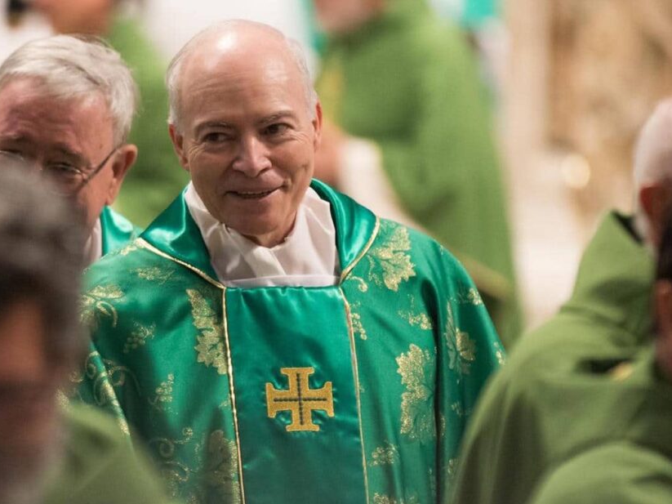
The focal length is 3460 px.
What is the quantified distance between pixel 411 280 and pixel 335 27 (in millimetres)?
6698

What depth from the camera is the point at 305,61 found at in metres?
6.88

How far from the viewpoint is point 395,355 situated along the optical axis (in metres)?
6.81

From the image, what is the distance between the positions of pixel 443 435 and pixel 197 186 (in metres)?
0.71

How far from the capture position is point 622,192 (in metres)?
16.4

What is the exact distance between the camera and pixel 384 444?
6.73 metres

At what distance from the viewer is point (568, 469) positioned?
454 centimetres

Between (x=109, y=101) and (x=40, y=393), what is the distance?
334cm

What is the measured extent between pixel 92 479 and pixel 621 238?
154 cm

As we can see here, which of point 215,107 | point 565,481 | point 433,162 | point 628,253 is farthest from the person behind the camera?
point 433,162

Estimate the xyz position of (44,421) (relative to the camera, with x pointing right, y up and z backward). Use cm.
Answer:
(-32, -19, -381)

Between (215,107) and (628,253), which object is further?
(215,107)

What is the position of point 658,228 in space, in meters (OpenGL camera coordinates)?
(0.48, 0.03, -5.11)

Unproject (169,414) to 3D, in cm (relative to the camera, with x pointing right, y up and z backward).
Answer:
(-31, -31, -653)

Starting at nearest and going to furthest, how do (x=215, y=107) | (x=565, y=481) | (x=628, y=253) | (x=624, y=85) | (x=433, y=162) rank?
(x=565, y=481)
(x=628, y=253)
(x=215, y=107)
(x=433, y=162)
(x=624, y=85)

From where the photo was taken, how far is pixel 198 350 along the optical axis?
667cm

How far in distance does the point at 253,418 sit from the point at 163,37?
9.86 m

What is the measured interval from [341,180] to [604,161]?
3730 millimetres

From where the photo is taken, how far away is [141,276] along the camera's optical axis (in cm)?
668

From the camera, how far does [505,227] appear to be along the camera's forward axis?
13400 millimetres

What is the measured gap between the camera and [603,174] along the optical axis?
54.0ft

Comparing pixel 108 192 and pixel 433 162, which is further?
pixel 433 162

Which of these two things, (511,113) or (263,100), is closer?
(263,100)
